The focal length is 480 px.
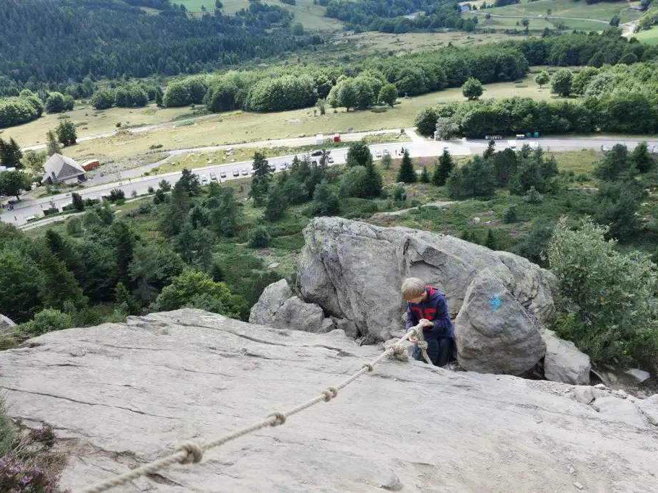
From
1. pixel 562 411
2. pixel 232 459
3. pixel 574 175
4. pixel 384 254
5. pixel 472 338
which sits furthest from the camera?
pixel 574 175

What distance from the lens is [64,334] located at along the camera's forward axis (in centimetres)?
1120

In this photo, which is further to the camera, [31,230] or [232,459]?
[31,230]

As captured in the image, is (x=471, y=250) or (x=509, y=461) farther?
(x=471, y=250)

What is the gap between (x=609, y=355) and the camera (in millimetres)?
11518

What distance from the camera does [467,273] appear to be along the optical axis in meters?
12.9

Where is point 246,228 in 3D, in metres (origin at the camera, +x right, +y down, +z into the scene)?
(-9.01, -1.98, 52.61)

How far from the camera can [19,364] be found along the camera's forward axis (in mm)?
9165

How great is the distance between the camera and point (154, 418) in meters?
7.57

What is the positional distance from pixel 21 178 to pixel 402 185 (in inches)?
2448

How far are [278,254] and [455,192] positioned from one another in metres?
26.0

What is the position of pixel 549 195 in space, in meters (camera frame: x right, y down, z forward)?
(25.58, -5.87, 55.55)

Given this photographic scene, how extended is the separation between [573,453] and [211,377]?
6408 mm

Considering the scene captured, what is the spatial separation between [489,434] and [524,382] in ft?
7.87

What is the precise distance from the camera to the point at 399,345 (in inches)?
379

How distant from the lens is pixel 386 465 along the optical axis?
6.75 metres

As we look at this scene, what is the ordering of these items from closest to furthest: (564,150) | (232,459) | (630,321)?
1. (232,459)
2. (630,321)
3. (564,150)

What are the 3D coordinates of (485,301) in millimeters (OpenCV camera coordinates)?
(3353, 1178, 10287)

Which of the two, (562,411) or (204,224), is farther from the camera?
(204,224)

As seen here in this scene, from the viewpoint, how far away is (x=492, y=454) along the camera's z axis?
24.1 ft

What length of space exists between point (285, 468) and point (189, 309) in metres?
7.81

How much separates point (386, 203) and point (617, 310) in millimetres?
44340

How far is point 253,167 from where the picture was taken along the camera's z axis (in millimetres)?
68809
